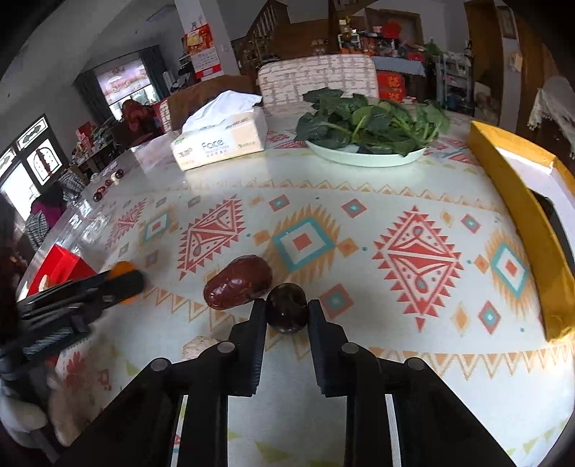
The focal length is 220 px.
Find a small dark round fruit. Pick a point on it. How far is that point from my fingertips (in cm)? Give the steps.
Where the fingertips would meet: pixel (286, 308), depth ≈ 12.9 cm
Small dark round fruit: pixel (286, 311), depth ≈ 11.6 cm
Forward = object depth - fingertip depth = 11.6 - 12.9 = -1.3 cm
Right of the fingertips ≈ 0.0 cm
Down from the fingertips ≈ -0.2 cm
Straight-line distance = √(forward² + right² + down²) = √((-1.3)² + 0.0² + (-0.2)²) = 1.3 cm
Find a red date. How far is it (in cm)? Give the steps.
Position in the image: (237, 282)
Opposite edges: (227, 265), (247, 302)
Apparent size = √((247 - 227)² + (302 - 265)²) = 42 px
Real size ≈ 2.7 cm
Distance = focal length · real size / apparent size = 220 · 2.7 / 42 = 14.1 cm
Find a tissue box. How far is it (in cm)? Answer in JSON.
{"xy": [221, 144], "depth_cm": 28.5}
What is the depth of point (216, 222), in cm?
21.4
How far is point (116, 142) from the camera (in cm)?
240.8
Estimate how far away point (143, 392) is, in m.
0.050
